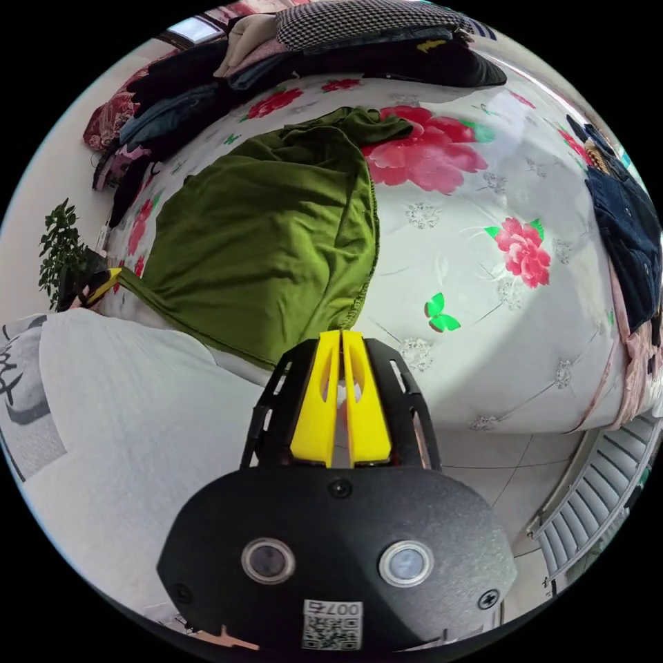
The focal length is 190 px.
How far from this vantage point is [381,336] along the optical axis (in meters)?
0.191

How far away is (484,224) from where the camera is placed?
15.4cm

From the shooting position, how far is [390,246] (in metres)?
0.187

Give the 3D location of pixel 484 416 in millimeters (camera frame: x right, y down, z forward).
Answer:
(164, 84, 165)

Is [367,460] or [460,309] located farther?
[460,309]

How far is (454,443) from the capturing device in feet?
0.582

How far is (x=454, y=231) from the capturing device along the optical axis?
0.543ft

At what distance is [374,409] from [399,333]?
12.7 cm

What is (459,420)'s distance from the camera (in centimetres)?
17.3

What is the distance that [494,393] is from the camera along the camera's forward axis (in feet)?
0.517

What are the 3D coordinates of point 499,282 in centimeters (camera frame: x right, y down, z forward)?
(17.1, -5.9, 15.3)

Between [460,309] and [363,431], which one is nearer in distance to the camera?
[363,431]

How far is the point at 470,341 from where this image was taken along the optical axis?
0.165 meters

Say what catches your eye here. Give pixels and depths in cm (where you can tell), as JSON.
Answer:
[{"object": "floral bed cover", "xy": [483, 311], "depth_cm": 16.0}, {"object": "white sleeve", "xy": [138, 414]}]

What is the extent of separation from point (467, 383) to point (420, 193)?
215 millimetres

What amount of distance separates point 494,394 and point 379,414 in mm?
176

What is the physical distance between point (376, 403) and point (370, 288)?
5.70 inches

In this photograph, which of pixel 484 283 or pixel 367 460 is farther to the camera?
pixel 484 283
